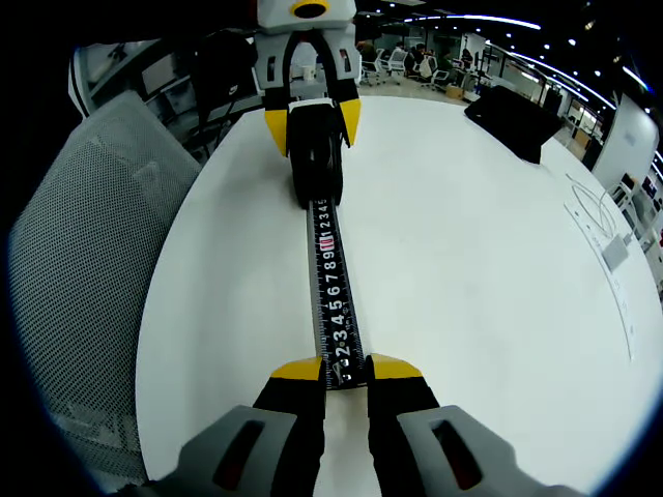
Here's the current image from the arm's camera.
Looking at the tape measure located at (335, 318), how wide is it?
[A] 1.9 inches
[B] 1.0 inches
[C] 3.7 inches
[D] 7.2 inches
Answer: B
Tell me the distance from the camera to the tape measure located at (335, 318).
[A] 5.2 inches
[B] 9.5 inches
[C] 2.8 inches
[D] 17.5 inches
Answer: A
